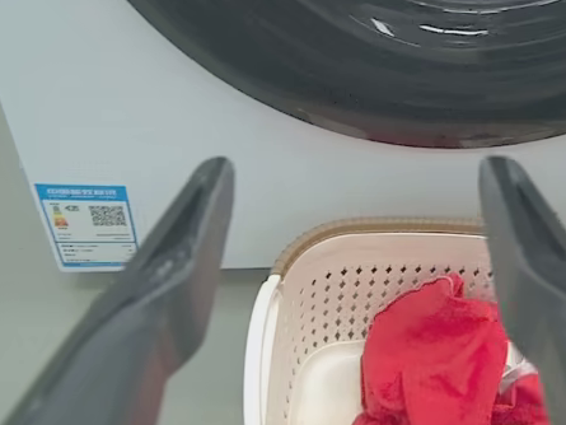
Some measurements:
which of the spot at pixel (x=187, y=110) and the spot at pixel (x=314, y=43) does the camera see from farther away the spot at pixel (x=187, y=110)
Depth to the spot at pixel (x=458, y=6), please. Roughly is fine. Say it as you would aloud. three hundred eighty-seven millimetres
Distance from the spot at pixel (x=187, y=110) to the spot at pixel (x=458, y=6)? Roughly is fine. Say it as you would aloud. two hundred three millimetres
what depth is the spot at pixel (x=326, y=56) at
Roughly is fine. Say it as you would aloud. three hundred ninety-three millimetres
how far away is the spot at pixel (x=251, y=140) from the camera in this shot
Roughly is fine. Say it as you would aloud. four hundred seventy-six millimetres
Is it more than 700 millimetres from the camera to the spot at pixel (x=435, y=407)? True or false? false
